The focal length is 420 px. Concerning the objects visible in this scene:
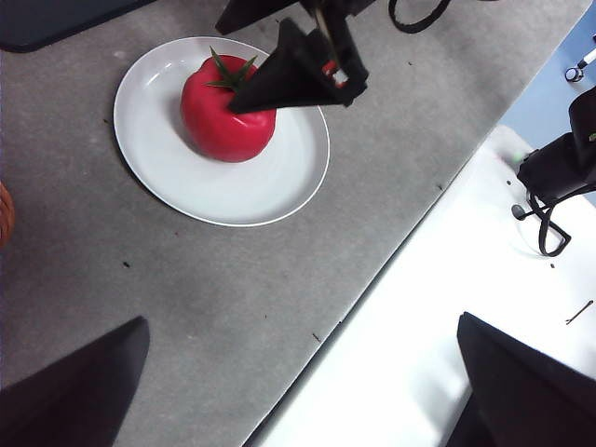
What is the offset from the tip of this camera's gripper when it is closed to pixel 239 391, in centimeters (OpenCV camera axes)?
(-4.9, 9.4, 19.1)

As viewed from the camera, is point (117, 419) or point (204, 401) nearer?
point (117, 419)

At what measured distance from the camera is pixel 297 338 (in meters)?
0.343

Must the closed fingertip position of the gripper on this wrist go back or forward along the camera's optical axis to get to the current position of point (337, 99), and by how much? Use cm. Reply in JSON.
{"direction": "forward", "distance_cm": 17.4}

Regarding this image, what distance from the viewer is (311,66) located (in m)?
0.278

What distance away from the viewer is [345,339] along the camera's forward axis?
357mm

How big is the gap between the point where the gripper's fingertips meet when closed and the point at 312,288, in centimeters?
24.1

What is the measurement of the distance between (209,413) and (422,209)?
0.909 feet

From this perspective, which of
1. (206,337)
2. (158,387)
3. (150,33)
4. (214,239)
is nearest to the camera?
(158,387)

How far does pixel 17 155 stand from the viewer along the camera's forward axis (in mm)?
313

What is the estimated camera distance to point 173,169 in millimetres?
350

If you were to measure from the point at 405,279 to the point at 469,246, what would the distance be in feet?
0.302

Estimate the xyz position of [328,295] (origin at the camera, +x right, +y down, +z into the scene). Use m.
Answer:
(0.020, 0.062, 0.366)

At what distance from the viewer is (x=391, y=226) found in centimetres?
41.6

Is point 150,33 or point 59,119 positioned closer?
point 59,119

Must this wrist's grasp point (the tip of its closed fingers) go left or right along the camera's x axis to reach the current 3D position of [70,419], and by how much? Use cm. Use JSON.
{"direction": "left", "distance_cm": 4.9}

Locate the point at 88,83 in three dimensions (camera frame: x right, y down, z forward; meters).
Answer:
(-0.180, -0.117, 0.353)

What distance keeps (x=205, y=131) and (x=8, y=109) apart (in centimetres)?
14.9

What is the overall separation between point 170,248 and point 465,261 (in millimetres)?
287

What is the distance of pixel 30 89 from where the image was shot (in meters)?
0.333

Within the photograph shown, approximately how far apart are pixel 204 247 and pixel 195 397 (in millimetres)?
112

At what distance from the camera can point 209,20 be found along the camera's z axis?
1.386 feet

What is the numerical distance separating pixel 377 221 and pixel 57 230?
271 mm

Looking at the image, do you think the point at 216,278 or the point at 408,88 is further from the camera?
the point at 408,88

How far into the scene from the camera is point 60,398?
0.084m

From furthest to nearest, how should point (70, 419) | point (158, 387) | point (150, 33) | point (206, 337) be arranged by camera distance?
1. point (150, 33)
2. point (206, 337)
3. point (158, 387)
4. point (70, 419)

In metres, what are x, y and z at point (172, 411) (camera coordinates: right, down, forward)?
(-0.091, 0.129, 0.294)
